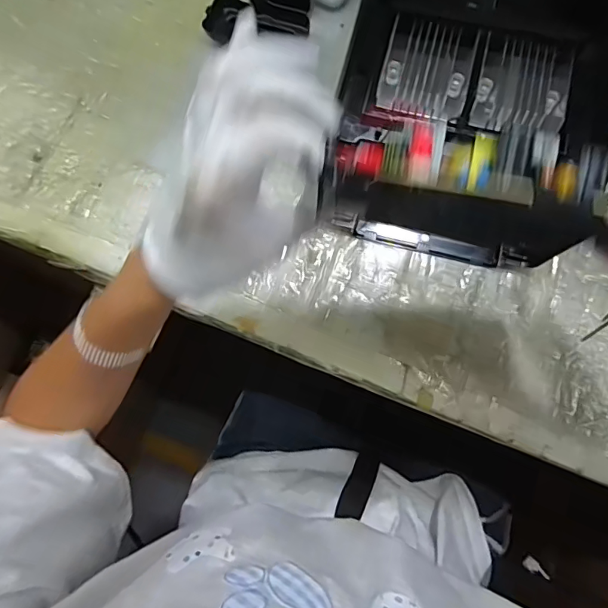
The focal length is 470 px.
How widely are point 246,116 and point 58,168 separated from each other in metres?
0.35

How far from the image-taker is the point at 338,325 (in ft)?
1.40

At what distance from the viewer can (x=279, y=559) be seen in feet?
1.01

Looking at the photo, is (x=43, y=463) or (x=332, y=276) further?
(x=332, y=276)

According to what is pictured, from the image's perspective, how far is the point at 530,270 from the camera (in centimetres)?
41.9

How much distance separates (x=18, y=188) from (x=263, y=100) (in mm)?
378

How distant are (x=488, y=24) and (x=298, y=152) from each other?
0.24 m

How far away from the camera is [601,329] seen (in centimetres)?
40.7

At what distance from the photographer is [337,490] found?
480mm

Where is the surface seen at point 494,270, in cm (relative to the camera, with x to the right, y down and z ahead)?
(17.5, -3.3, 42.4)

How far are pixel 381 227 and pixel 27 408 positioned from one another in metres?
0.32

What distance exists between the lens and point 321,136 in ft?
0.73

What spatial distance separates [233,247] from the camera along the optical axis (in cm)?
23.7

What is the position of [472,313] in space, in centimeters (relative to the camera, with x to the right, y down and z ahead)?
(15.0, 0.6, 41.7)

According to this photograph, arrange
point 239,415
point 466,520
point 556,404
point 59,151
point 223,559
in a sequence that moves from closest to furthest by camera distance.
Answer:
1. point 223,559
2. point 556,404
3. point 59,151
4. point 466,520
5. point 239,415

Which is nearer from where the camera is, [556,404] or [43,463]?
[43,463]

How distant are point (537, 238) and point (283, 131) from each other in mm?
280

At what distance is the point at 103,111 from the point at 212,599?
0.44m

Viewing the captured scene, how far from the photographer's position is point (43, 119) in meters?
0.49

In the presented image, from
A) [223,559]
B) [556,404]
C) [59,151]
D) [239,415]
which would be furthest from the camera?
[239,415]

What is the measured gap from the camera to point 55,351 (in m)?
0.36

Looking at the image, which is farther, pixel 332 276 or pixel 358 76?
pixel 332 276

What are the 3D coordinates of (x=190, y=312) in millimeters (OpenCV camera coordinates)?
(-103, 5, 436)
